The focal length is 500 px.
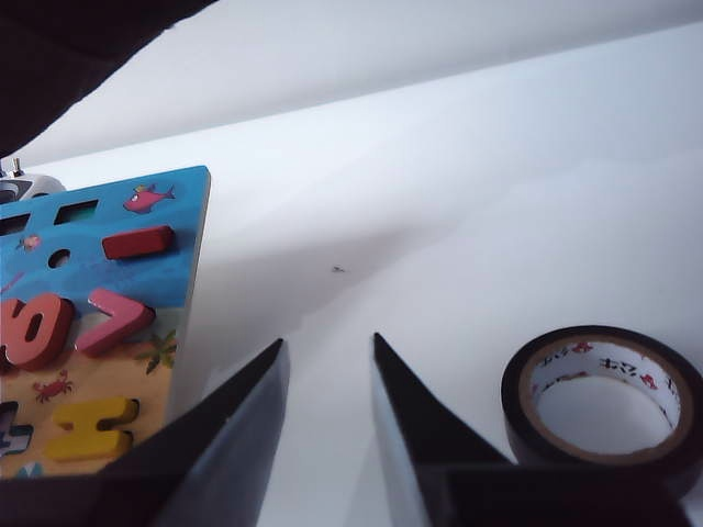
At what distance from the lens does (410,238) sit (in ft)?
0.995

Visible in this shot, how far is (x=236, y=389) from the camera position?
0.294 ft

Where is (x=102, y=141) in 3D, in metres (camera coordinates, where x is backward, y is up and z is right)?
(-0.577, 0.139, -0.293)

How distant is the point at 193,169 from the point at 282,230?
0.075 m

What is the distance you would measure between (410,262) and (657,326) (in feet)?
0.406

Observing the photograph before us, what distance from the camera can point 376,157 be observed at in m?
0.398

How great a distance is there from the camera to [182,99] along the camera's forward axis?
1.792ft

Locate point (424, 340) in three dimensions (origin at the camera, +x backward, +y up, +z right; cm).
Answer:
(-23.8, -3.8, 3.2)

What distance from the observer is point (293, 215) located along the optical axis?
0.354 m

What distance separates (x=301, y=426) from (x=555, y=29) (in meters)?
0.463

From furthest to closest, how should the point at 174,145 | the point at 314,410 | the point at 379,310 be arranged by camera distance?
the point at 174,145
the point at 379,310
the point at 314,410

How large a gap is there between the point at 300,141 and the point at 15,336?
0.940 ft

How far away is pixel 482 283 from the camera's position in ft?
0.849

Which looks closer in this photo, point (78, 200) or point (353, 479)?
point (353, 479)

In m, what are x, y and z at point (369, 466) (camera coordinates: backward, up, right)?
(-0.196, -0.080, 0.005)

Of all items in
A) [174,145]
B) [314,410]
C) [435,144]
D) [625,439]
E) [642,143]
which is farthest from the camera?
[174,145]

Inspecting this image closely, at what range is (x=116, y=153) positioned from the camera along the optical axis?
566mm

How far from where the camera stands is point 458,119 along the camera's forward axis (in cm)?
42.1

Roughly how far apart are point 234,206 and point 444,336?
214mm

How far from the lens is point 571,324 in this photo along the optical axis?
0.744ft

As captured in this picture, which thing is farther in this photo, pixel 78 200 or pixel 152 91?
pixel 152 91

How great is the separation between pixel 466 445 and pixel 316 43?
505 mm

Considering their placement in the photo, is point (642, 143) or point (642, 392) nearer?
point (642, 392)
